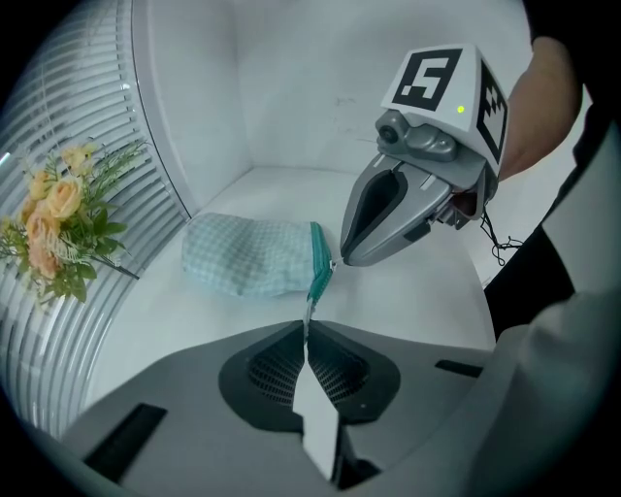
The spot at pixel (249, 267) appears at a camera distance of 197 millimetres.
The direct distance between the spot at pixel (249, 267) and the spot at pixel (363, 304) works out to 162 millimetres.
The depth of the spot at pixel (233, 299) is 184 millimetres.
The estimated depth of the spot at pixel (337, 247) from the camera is 238 millimetres.
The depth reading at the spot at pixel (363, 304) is 177 millimetres.
